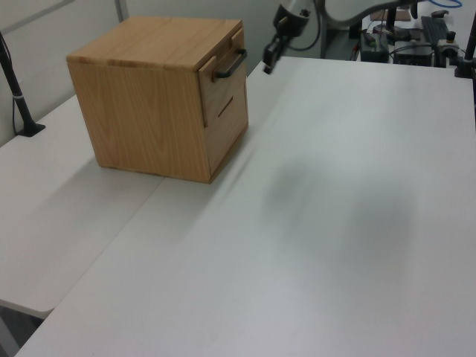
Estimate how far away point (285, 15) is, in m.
1.01
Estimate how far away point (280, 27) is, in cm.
103.4
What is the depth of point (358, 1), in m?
0.85
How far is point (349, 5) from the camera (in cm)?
85.5
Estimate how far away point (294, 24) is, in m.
1.02
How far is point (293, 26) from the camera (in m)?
1.02
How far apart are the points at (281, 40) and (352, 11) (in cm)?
22.0
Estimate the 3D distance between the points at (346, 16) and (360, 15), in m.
0.03
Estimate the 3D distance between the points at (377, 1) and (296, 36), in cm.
23.6
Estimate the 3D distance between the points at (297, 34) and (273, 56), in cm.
7.4
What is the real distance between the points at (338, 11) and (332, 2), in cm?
2.1
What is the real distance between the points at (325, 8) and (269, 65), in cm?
26.7
